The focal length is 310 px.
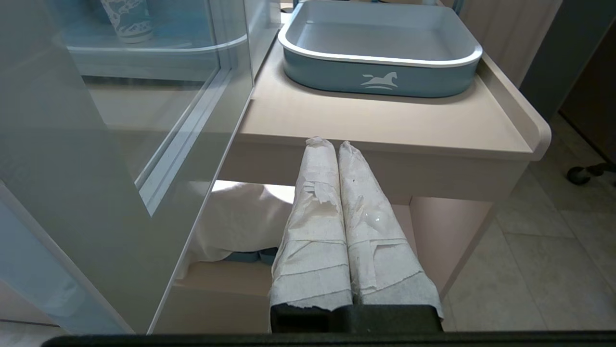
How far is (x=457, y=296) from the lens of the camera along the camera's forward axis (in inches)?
46.79

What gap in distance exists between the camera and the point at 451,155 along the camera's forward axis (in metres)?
0.419

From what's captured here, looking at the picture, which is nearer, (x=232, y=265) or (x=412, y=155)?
(x=412, y=155)

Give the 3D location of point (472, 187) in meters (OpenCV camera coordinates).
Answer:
(0.244, 0.019, 0.464)

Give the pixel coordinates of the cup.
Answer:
(126, 20)

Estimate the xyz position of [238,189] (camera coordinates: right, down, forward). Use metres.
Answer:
(-0.156, 0.033, 0.689)

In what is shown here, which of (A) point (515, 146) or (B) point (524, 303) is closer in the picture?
(A) point (515, 146)

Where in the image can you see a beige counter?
[375,126]

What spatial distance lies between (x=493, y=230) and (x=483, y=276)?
24.4 cm

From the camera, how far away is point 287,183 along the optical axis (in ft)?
1.609

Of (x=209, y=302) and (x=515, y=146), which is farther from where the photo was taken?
(x=209, y=302)

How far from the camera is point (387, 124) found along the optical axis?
1.464ft

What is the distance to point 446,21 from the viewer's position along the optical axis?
690 millimetres

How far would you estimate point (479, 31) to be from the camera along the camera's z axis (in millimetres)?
955

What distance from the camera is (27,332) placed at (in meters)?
1.060

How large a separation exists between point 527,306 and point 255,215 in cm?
114.1

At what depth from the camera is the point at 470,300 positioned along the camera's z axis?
3.884 feet

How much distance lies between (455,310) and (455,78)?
0.992 metres

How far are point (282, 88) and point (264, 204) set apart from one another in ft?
0.902
